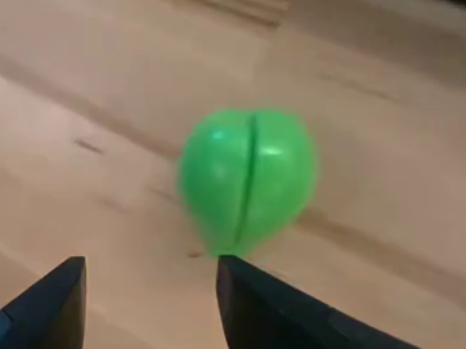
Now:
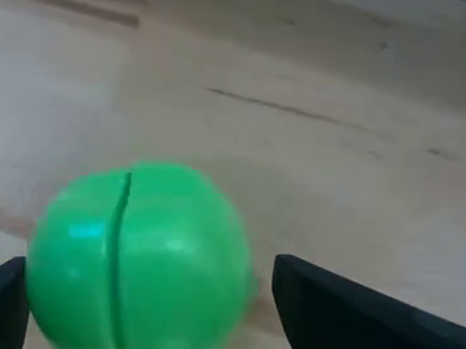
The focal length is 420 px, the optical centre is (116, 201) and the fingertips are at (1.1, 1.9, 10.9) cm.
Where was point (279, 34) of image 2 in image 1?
[378, 41]
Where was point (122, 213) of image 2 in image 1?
[257, 133]
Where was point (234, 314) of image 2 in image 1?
[292, 215]
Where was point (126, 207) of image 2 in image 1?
[259, 130]
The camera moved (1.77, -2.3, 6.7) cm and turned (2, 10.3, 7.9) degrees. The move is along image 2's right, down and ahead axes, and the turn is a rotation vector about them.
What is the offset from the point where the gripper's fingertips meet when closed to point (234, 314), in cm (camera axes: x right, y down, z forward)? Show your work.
In image 1: (292, 215)
Lens distortion: small
With the camera's turn undone = (292, 215) rotated by (-2, -10.3, -7.9) degrees = (210, 211)
Parallax in y = 211 - 314 = -103 px
Pixels from centre = 211 - 201 = 10 px
Depth = (focal length · move down - pixels from centre · move ahead) / parallax = (420 · (-2.3) - 10 · 6.7) / (-103) = (-966 - 67) / (-103) = -1033 / (-103) = 10.0 cm
Right of the camera = (x - centre x) · depth / focal length = (234 - 116) · 10.0 / 420 = 2.8 cm
Down from the camera = (y - centre y) · depth / focal length = (314 - 201) · 10.0 / 420 = 2.7 cm
Offset = (right, down, depth) - fingertips = (2.8, 2.7, 10.0) - (1.1, 1.9, 10.9) = (1.7, 0.8, -0.9) cm
Is that point where the fingertips would close? yes
